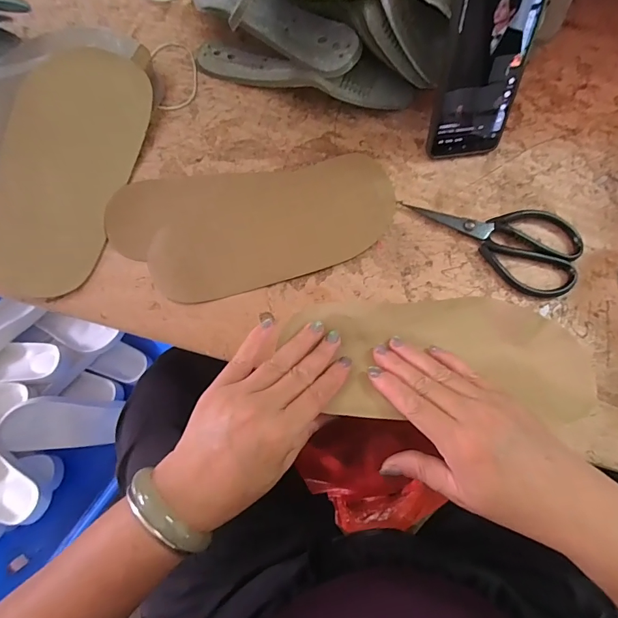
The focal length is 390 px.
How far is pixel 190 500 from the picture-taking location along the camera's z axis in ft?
0.838

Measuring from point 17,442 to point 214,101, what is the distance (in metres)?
0.680

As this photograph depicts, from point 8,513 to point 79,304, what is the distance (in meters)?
0.549

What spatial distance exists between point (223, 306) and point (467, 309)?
0.214 meters

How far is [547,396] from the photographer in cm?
31.2

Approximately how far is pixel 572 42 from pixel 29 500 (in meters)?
1.032

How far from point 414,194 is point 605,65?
1.010 feet

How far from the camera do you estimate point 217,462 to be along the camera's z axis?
25.8 cm

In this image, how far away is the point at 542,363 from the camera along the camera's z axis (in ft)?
1.044

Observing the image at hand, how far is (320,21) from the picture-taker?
39.4 cm

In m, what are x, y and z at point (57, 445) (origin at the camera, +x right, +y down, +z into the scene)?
(-0.489, 0.265, 0.757)

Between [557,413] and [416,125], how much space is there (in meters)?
0.320

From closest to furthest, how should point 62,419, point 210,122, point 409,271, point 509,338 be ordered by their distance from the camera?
point 509,338 < point 409,271 < point 210,122 < point 62,419

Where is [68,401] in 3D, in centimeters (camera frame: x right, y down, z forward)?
(-49.2, 19.0, 79.7)

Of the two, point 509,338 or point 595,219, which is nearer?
point 509,338

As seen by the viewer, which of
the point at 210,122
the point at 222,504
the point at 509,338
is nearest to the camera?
the point at 222,504

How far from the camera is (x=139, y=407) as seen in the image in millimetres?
514

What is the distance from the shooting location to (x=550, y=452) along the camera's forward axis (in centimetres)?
25.6

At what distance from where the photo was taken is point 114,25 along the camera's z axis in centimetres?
45.8

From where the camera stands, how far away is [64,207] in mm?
356

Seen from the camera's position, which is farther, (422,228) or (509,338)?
(422,228)

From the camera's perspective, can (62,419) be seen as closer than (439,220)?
No

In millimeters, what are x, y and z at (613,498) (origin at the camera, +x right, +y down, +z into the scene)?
(193, 120, 248)
